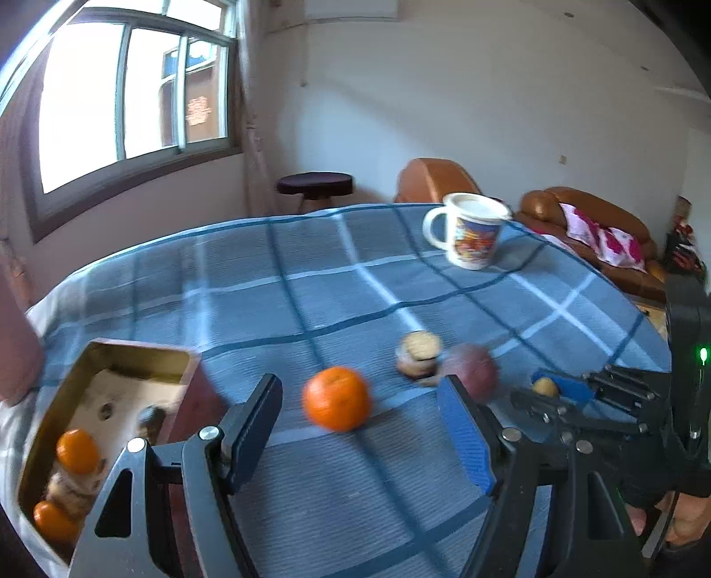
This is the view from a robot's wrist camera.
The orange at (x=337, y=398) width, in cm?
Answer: 4.7 cm
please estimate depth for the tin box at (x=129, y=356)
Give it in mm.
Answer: 180 mm
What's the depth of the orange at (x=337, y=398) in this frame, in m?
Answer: 0.168 m
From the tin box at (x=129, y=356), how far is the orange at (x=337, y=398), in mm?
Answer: 195 mm
